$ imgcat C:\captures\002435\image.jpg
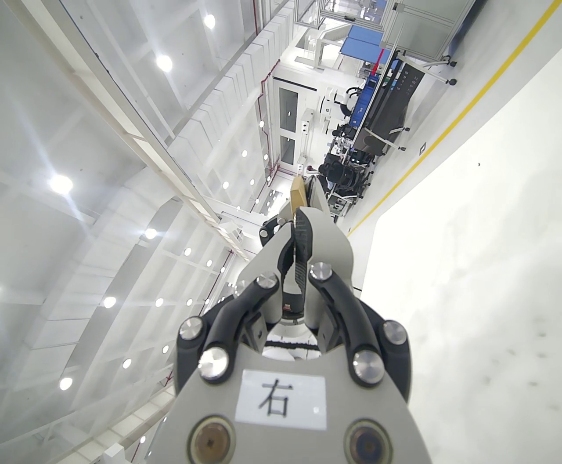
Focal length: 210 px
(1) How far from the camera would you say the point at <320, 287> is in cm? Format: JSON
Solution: {"answer_cm": 9.6}
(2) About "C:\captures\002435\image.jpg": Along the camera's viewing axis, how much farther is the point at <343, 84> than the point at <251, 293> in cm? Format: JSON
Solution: {"answer_cm": 541.7}
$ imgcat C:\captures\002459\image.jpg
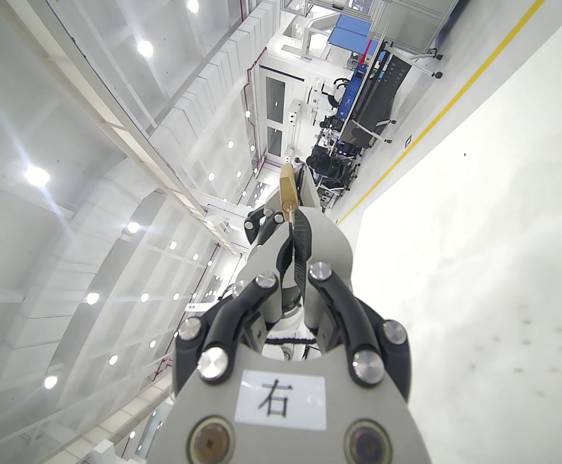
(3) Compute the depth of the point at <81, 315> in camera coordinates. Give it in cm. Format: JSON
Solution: {"answer_cm": 373.4}
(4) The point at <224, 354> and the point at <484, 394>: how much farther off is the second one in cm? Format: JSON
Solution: {"answer_cm": 11.1}
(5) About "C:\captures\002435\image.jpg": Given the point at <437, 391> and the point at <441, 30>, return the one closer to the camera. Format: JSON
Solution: {"answer": "point at <437, 391>"}
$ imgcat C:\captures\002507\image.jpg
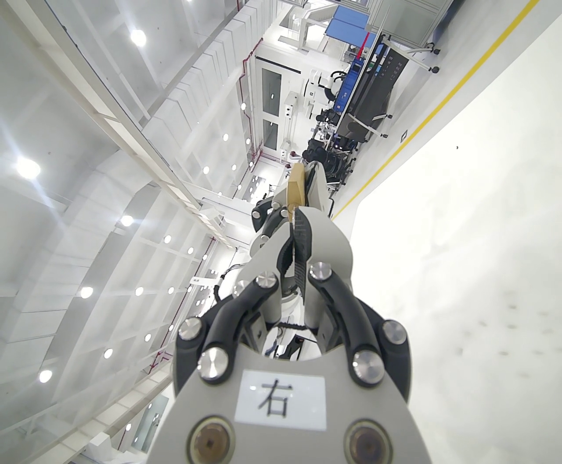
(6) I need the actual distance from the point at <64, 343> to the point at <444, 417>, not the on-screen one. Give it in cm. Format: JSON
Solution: {"answer_cm": 563.2}
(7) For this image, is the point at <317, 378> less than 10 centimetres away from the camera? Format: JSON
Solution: {"answer": true}
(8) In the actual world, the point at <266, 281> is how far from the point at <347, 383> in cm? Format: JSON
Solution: {"answer_cm": 5.1}
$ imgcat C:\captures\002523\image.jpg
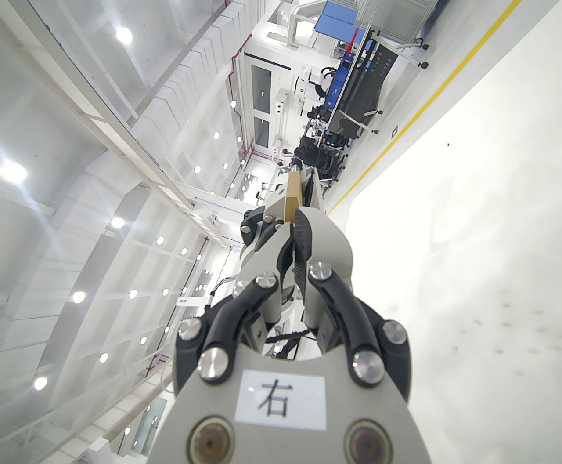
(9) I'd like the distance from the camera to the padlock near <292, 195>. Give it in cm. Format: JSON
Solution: {"answer_cm": 18.2}
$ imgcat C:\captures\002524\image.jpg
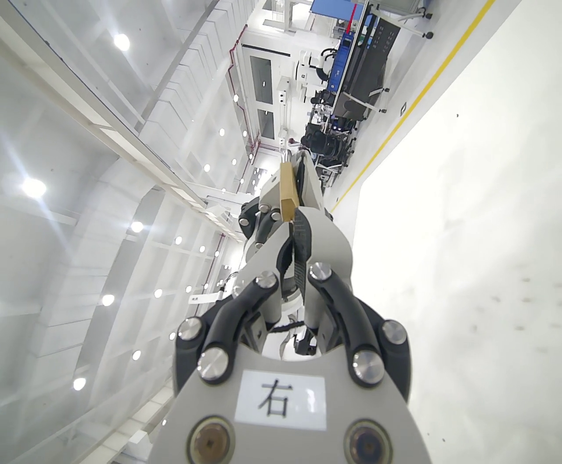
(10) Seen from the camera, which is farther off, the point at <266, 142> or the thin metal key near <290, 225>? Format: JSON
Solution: {"answer": "point at <266, 142>"}
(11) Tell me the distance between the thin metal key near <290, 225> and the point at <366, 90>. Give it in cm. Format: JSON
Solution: {"answer_cm": 405.4}
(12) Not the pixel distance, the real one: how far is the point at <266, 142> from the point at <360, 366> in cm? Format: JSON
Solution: {"answer_cm": 844.6}
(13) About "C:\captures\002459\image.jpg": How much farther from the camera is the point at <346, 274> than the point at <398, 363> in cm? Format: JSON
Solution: {"answer_cm": 3.6}
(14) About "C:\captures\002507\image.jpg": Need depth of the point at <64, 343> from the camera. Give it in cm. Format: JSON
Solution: {"answer_cm": 344.1}
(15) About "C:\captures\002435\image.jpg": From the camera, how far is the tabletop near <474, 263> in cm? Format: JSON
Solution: {"answer_cm": 26.9}
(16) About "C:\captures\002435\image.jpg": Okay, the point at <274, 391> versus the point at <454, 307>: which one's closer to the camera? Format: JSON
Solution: {"answer": "point at <274, 391>"}
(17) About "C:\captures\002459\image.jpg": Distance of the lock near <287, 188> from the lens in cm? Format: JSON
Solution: {"answer_cm": 21.3}
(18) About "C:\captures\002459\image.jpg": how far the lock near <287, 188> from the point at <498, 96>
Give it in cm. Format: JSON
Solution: {"answer_cm": 37.3}
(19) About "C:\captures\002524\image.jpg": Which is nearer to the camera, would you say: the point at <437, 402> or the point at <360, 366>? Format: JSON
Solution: {"answer": "point at <360, 366>"}
